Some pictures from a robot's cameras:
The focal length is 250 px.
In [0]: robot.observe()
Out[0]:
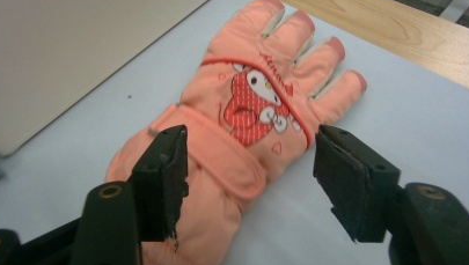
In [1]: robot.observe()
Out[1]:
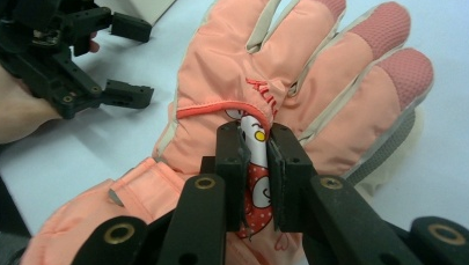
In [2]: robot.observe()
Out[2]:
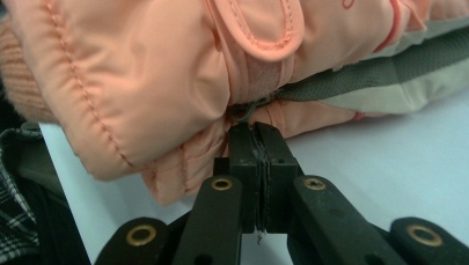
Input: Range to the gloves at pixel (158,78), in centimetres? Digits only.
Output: 8.1
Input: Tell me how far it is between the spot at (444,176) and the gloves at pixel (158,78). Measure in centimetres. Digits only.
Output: 14.4
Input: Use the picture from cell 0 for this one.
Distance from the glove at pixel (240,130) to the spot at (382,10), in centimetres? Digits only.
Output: 23.6
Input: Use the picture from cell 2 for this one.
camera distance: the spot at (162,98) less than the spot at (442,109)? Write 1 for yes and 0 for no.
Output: 1
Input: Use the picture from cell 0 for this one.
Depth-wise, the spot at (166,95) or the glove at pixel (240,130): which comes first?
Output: glove at pixel (240,130)
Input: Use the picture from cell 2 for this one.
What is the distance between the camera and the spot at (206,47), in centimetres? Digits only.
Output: 7.7
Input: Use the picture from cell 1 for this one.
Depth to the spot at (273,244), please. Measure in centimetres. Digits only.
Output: 8.8
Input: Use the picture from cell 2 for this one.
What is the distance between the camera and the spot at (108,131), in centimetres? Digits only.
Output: 7.9
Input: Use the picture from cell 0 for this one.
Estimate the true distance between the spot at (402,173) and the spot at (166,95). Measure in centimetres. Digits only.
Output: 18.5
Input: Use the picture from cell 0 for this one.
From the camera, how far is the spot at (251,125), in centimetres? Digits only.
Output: 14.1
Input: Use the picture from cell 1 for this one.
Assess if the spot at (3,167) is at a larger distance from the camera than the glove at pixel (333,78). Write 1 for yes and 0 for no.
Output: 1
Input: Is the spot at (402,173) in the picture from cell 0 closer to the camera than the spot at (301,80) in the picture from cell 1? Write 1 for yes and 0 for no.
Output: 0
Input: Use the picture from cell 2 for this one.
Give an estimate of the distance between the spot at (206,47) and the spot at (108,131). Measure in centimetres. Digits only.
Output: 4.1
